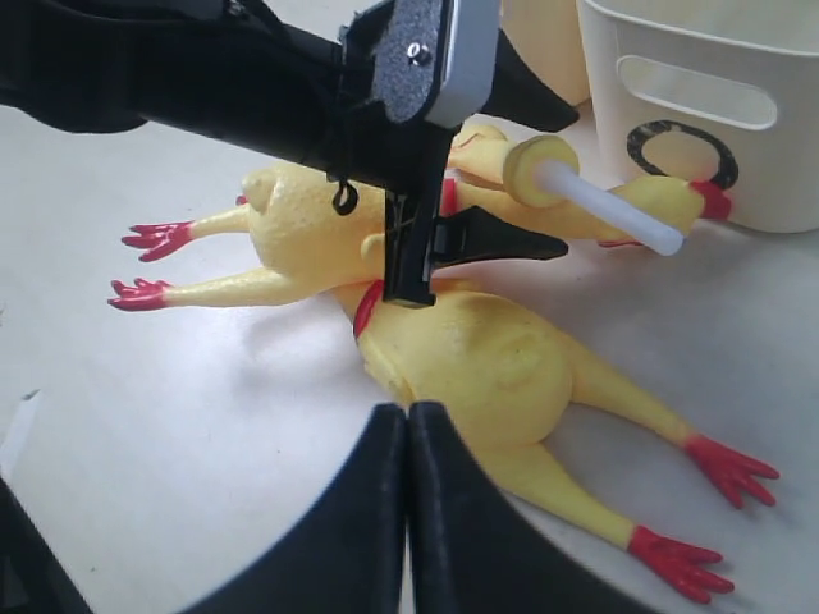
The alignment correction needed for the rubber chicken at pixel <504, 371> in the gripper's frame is 1.9in right and 2.9in down.
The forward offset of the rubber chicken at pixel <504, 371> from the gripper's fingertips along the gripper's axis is 6.4in.
